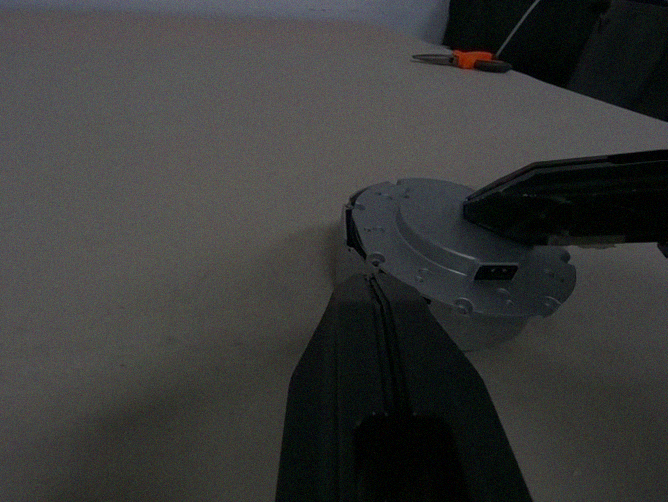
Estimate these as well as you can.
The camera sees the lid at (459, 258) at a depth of 14.7 cm.
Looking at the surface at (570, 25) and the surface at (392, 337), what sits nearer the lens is the surface at (392, 337).
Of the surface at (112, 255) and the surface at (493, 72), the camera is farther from the surface at (493, 72).
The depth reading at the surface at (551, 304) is 14.4 cm.
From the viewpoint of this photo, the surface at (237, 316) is 15.8 cm away.
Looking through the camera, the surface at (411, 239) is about 15.6 cm away.
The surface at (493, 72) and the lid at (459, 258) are 58.3 cm apart.
